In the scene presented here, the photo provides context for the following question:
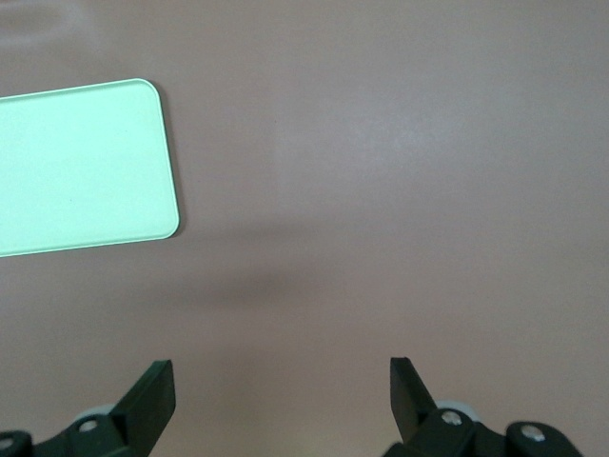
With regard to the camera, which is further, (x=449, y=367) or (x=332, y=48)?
(x=449, y=367)

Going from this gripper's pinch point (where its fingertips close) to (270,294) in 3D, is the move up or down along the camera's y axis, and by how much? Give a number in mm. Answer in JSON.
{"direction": "down", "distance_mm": 53}

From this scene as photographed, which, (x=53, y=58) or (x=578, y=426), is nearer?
(x=53, y=58)

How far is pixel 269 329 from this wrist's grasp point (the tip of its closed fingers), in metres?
0.51

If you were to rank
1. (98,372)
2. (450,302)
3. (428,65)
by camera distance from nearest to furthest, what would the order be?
(428,65), (450,302), (98,372)

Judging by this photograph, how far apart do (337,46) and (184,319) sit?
0.53m

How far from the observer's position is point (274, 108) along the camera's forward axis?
595 millimetres

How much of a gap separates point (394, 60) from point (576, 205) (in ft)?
1.23

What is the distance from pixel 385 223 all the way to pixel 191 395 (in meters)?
0.48

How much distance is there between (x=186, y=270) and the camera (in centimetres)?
64.7

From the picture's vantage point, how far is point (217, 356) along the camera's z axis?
0.67 m

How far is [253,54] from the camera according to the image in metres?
0.58

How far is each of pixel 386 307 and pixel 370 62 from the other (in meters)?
0.40

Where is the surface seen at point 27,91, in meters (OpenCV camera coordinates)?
(-0.471, -0.232, 0.614)

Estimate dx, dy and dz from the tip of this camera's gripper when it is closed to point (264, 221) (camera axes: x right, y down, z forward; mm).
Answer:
(-62, -74, 461)

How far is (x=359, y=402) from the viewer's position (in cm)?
66.5

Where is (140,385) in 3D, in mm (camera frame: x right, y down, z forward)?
(-58, 54, 127)

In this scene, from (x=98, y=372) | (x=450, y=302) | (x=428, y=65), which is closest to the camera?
(x=428, y=65)

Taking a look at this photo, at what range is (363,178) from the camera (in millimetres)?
604

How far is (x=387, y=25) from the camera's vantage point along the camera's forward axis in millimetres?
565

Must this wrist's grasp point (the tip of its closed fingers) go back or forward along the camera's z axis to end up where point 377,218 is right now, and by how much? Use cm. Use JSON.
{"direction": "forward", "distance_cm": 44.9}

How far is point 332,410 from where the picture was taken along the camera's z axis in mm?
671

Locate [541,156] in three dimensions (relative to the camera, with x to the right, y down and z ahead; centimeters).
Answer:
(37.4, -11.7, 58.1)

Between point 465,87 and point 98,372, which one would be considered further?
point 98,372

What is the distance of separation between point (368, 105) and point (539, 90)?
0.26m

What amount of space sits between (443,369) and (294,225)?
367 mm

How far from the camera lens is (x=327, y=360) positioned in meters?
0.66
